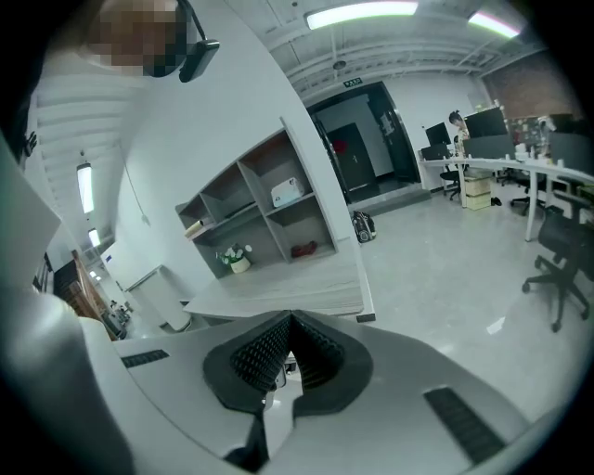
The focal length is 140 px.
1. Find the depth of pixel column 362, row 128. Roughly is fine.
296 cm
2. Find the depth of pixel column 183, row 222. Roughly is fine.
79 cm
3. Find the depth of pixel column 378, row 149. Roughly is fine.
309 cm
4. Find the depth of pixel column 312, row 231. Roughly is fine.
72 cm
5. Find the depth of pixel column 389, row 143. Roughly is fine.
265 cm
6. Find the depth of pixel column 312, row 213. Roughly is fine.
68 cm
